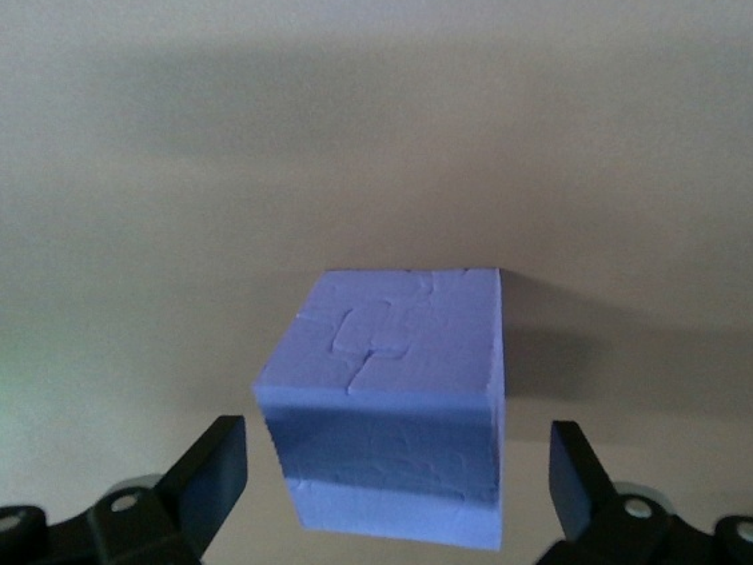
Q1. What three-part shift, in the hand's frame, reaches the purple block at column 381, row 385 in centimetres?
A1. left by 0.2 / up by 3.4 / back by 3.9

